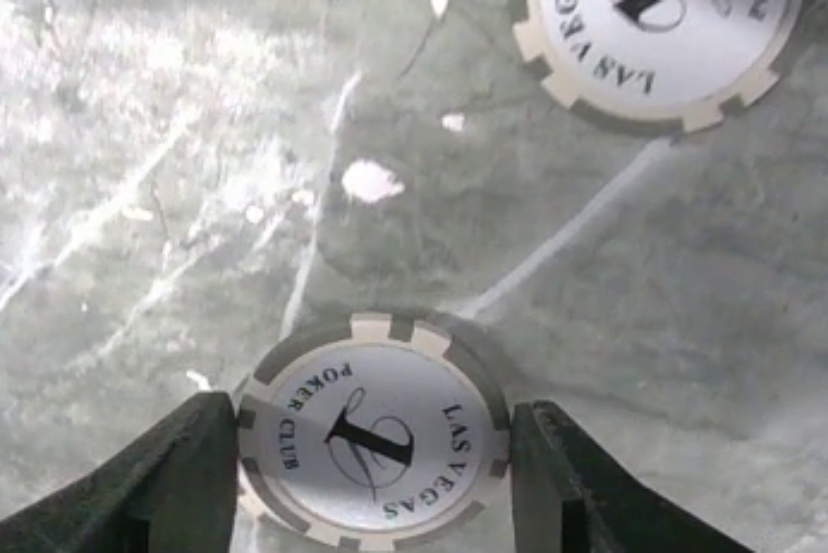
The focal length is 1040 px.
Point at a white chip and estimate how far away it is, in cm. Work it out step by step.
Pixel: (372, 415)
Edges: (374, 314), (374, 551)
Apparent span = 551 - 314 = 237 px
Real span: about 3.8 cm
Depth = focal length * real span / apparent span = 1040 * 3.8 / 237 = 16.7 cm
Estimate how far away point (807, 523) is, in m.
0.177
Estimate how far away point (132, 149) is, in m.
0.152
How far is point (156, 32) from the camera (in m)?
0.144
